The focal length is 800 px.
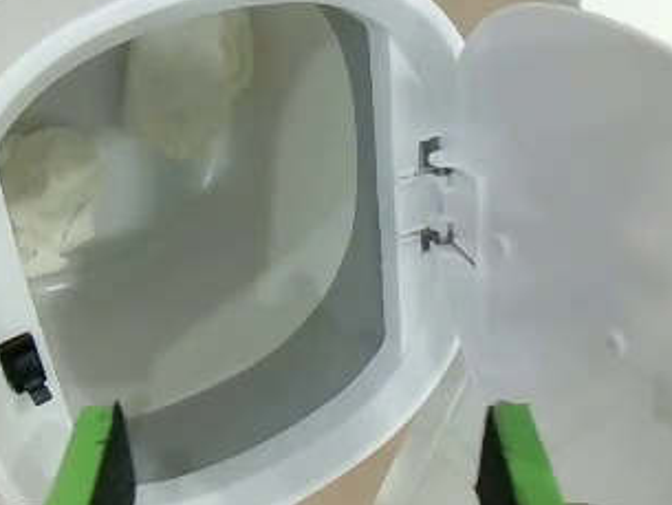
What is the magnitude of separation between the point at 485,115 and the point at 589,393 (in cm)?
6.2

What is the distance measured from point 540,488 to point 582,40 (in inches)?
2.87

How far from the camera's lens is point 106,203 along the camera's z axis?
0.282m

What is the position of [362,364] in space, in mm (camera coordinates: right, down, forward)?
(7, 31, 220)

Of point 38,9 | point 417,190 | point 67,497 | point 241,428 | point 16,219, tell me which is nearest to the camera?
point 67,497

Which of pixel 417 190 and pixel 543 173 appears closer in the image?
pixel 543 173

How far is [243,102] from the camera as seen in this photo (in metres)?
0.277

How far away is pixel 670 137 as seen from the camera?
0.115 metres

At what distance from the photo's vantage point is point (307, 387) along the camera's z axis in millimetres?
224

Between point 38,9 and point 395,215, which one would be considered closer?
point 38,9

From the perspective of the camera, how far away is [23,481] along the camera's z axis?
5.91 inches

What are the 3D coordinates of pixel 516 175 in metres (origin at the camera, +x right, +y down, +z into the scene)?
(0.038, -0.016, 0.164)

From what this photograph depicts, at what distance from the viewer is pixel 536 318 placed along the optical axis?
0.168m

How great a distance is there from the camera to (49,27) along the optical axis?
12.3 cm

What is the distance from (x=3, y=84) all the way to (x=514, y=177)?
0.103 metres

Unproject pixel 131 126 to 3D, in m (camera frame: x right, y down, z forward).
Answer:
(-0.073, -0.044, 0.276)

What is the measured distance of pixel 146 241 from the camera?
0.978 ft

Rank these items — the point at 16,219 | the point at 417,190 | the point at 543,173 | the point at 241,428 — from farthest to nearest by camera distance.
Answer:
the point at 16,219 → the point at 241,428 → the point at 417,190 → the point at 543,173

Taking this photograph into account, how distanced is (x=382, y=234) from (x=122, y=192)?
0.121 meters

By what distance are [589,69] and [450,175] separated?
61mm

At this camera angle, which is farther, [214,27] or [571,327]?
[214,27]

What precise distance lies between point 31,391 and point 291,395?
0.090 meters

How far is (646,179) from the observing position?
12.3 cm
